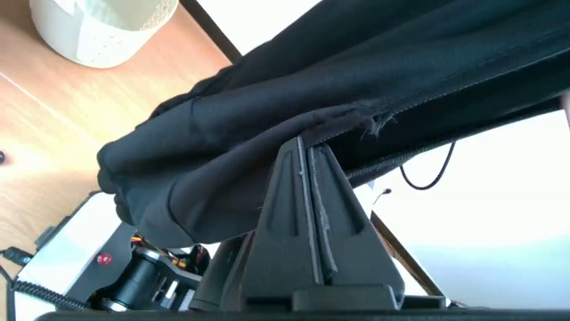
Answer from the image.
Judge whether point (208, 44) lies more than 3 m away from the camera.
No.
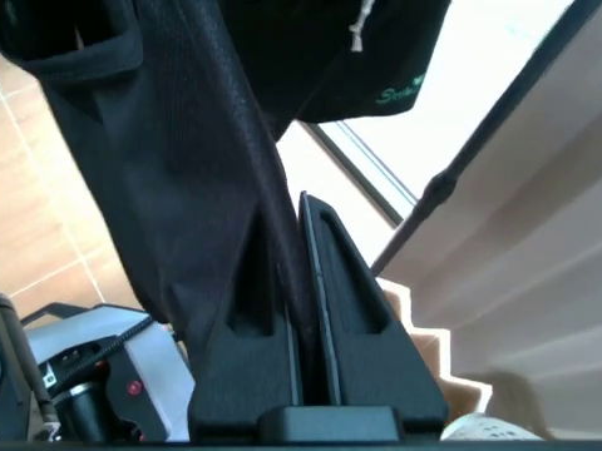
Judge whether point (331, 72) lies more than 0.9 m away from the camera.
No.
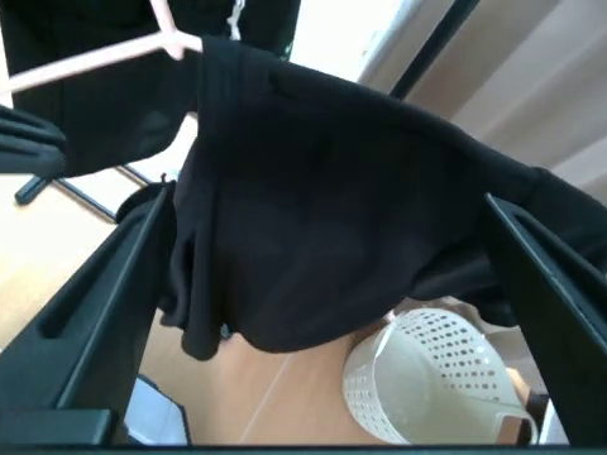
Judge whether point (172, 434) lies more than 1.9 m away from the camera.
No.
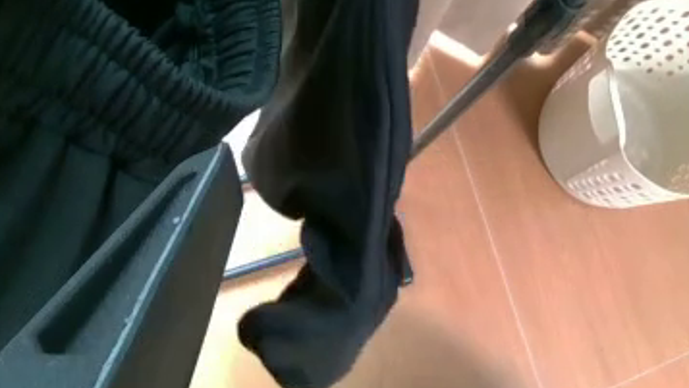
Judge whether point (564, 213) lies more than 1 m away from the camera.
Yes.
